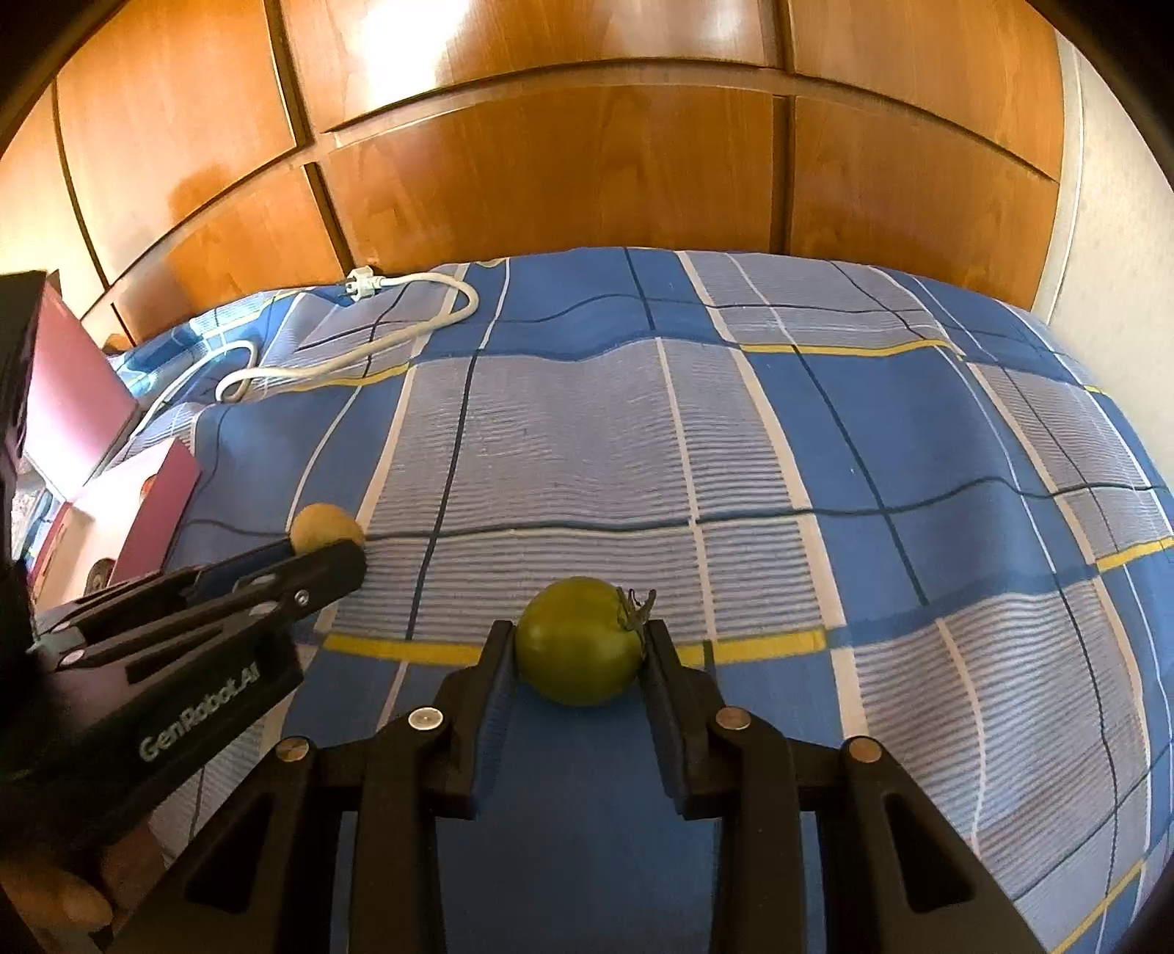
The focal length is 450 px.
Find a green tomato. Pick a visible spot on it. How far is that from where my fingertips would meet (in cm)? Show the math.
Where the fingertips would meet: pixel (579, 636), depth: about 12.9 cm
Green tomato: pixel (577, 650), depth: about 10.0 cm
Forward = object depth - fingertip depth = 10.0 - 12.9 = -2.9 cm
Right of the fingertips: about -0.1 cm
Down from the fingertips: about -0.5 cm
Total distance = sqrt(forward^2 + right^2 + down^2) = sqrt((-2.9)^2 + (-0.1)^2 + (-0.5)^2) = 2.9 cm
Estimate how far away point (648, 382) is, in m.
0.190
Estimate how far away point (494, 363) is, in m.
0.218
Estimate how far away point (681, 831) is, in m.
0.089
